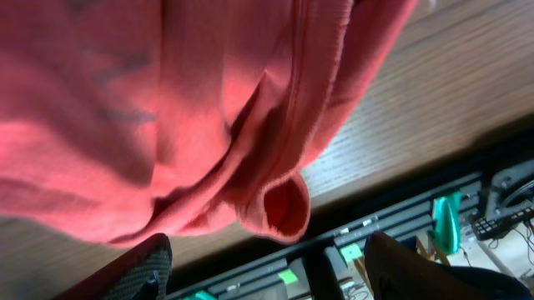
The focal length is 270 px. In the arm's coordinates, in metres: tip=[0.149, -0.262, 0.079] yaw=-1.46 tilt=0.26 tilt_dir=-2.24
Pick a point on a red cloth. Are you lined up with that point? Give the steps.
Red cloth: pixel (177, 99)
Spot straight below the gripper: (258, 207)
Error right in the image ≈ -0.026 m
Error up in the image ≈ 0.040 m
Image right, in the arm's axes = (cos(yaw), sin(yaw)) = (cos(-1.46), sin(-1.46)) = (0.111, -0.994)
Image up, in the arm's axes = (-sin(yaw), cos(yaw)) = (0.994, 0.111)
Move = error right * image right + error up * image up = -0.026 * (0.111, -0.994) + 0.040 * (0.994, 0.111) = (0.037, 0.030) m
New position = tip + move = (0.149, -0.262) + (0.037, 0.030) = (0.186, -0.232) m
Length of the move = sqrt(0.037^2 + 0.030^2) = 0.048 m
Lined up (within 0.02 m)? 0.048 >= 0.02, so no
